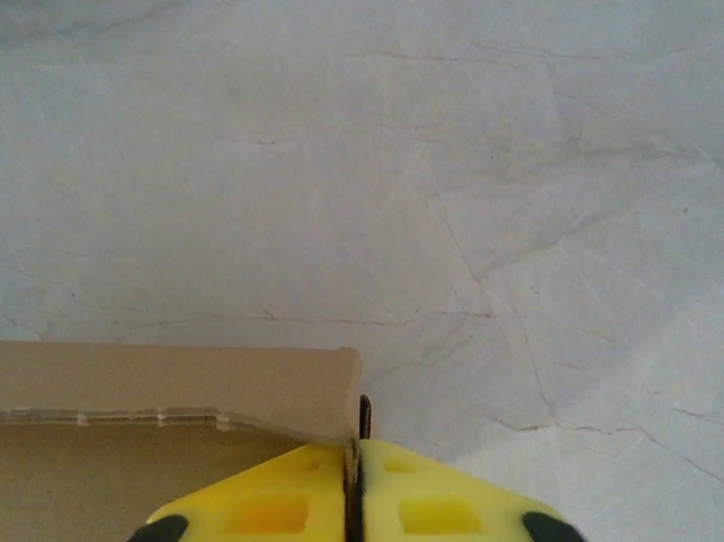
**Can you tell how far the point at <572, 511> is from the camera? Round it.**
Approximately 8 inches.

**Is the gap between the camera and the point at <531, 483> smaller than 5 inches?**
No.

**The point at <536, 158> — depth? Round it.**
Approximately 8 inches.

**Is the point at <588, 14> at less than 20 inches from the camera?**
Yes.

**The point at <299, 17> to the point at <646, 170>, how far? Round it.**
Approximately 7 inches.

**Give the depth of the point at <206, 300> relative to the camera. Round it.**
Approximately 9 inches.

